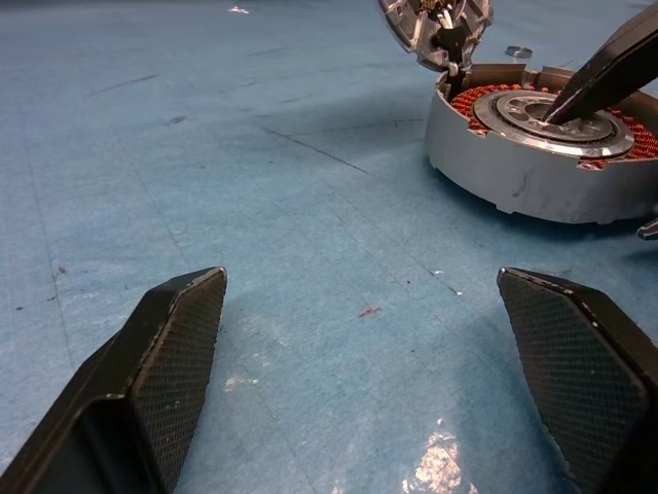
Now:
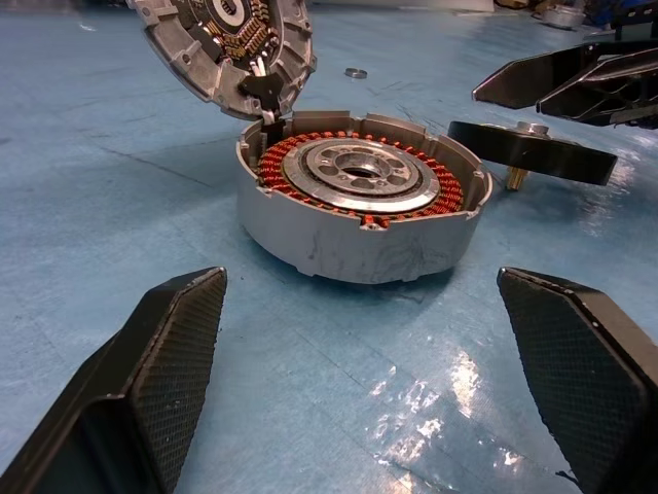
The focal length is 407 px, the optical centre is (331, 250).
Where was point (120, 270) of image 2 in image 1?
[284, 256]
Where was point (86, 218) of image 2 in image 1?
[251, 199]
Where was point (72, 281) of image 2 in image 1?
[240, 263]
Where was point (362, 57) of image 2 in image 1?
[523, 33]
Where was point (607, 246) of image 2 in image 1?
out of view
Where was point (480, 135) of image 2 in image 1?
out of view
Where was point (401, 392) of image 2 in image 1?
hidden
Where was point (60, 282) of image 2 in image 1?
[229, 263]
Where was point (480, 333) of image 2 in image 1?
out of view
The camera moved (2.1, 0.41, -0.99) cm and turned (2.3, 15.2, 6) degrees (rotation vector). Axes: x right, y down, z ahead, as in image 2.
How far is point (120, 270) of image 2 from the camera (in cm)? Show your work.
In image 1: (284, 256)
Lens distortion: small
With the camera's turn undone = (284, 256) rotated by (-2.3, -15.2, -6) degrees = (170, 285)
Shift in x = 170 - 120 = 50 px
Pixels from centre = 170 - 331 = -161 px
Depth = (focal length * move right - pixels from centre * move ahead) / shift = (407 * 2.1 - (-161) * (-0.99)) / 50 = (854.7 - 159.39) / 50 = 695.31 / 50 = 13.9 cm
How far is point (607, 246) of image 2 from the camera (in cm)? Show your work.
In image 1: out of view, so can't triangulate
Estimated depth ~ 18.2 cm
